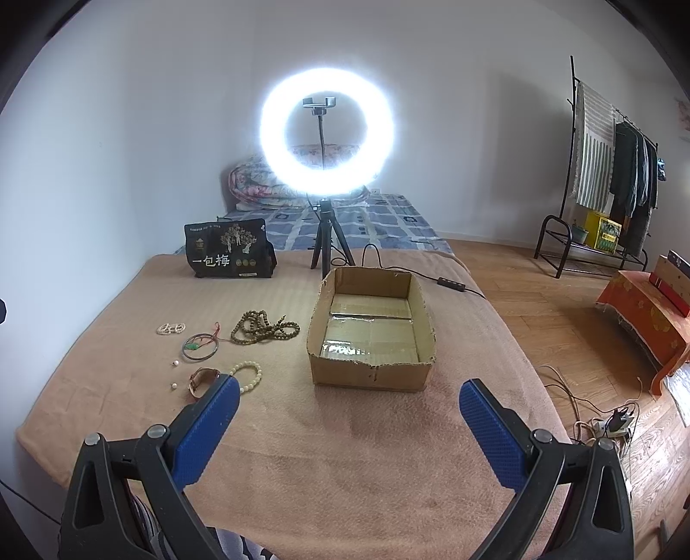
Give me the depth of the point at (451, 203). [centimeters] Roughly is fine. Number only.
174

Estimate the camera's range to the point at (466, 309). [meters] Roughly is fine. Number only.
0.53

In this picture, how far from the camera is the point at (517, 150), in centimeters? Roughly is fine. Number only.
144

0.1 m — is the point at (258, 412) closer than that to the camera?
No

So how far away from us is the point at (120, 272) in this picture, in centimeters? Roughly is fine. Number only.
56

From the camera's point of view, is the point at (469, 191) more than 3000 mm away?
No

